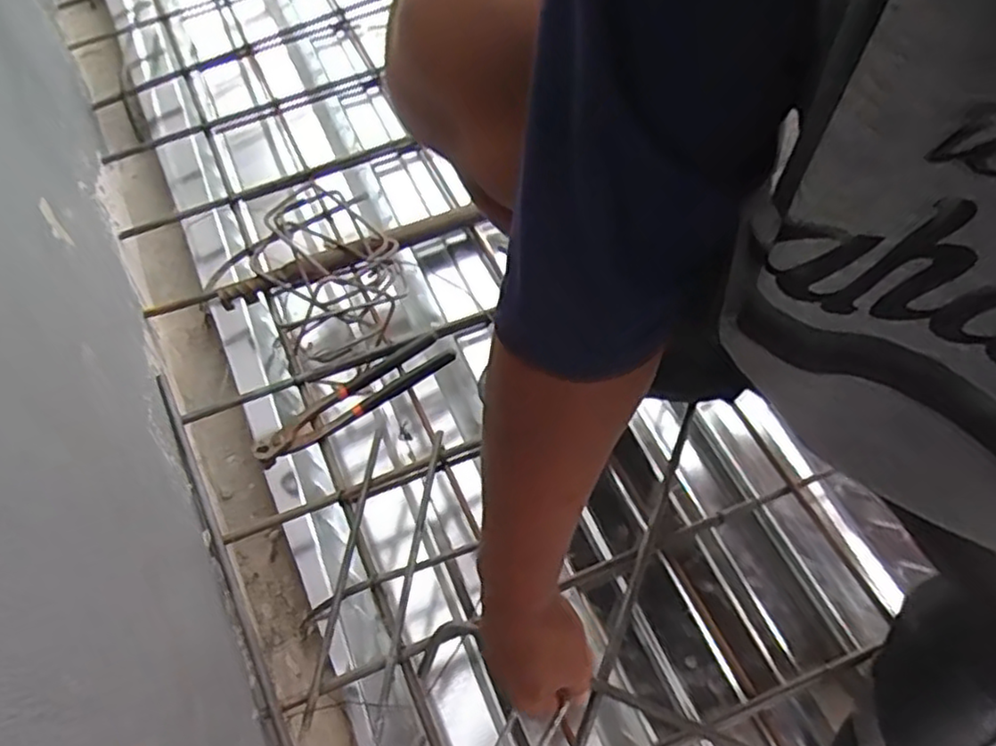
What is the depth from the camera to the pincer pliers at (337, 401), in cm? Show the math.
Opposite edges: (260, 464), (449, 347)
Actual span across the view ≈ 22.6 cm
Apparent span = √((449 - 260)² + (464 - 347)²) = 222 px
Focal length ≈ 680 px
Depth = focal length × actual span / apparent span = 680 × 22.6 / 222 = 69.2 cm
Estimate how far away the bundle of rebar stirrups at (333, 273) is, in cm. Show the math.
Opposite edges: (319, 185), (319, 363)
Actual span across the view ≈ 19.6 cm
Apparent span = 363 - 185 = 178 px
Depth = focal length × actual span / apparent span = 680 × 19.6 / 178 = 74.9 cm
